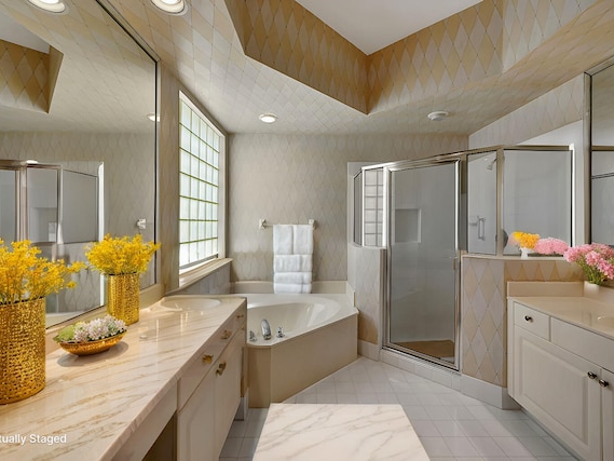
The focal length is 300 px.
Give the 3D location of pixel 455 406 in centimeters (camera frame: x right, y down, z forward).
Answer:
(102, 121, 206)

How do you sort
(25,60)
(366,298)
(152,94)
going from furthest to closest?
(366,298)
(152,94)
(25,60)

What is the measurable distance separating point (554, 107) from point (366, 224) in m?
1.72

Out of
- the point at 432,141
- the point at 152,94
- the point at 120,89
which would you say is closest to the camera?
the point at 120,89

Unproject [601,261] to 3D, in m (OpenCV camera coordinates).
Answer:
(1.72, 0.18, 1.74)

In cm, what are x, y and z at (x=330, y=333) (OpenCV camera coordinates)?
(20, 84, 248)

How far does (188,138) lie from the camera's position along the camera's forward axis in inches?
105

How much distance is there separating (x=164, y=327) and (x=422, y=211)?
86.1 inches

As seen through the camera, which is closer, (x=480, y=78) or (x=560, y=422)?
(x=560, y=422)

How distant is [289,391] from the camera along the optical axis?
2.16m

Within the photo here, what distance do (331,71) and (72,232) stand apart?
2.04 m

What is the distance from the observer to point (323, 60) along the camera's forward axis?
7.58ft

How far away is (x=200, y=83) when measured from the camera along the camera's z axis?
7.25 ft

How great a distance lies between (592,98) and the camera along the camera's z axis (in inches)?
76.4

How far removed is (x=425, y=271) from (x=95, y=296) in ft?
7.82

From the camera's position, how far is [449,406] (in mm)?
2068

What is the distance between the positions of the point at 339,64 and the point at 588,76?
170cm

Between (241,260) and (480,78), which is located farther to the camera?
(241,260)

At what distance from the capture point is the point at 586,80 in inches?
78.3

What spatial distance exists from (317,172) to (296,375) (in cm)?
212

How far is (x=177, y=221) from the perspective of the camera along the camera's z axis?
7.05 feet

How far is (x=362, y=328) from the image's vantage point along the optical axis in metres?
2.84

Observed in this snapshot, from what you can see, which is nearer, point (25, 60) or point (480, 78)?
point (25, 60)
